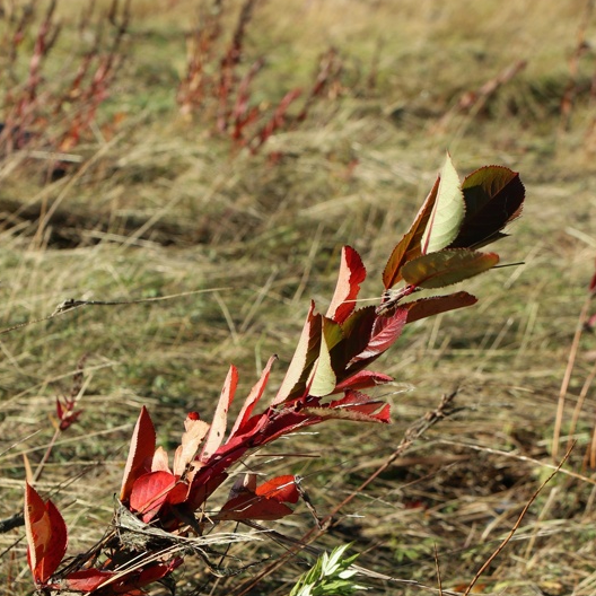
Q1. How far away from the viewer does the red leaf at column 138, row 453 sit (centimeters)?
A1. 69.7 centimeters

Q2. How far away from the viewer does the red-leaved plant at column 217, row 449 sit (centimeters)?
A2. 67.2 centimeters

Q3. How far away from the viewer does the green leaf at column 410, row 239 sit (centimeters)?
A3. 63.0 centimeters

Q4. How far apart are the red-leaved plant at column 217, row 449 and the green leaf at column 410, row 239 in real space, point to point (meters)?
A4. 0.137 meters

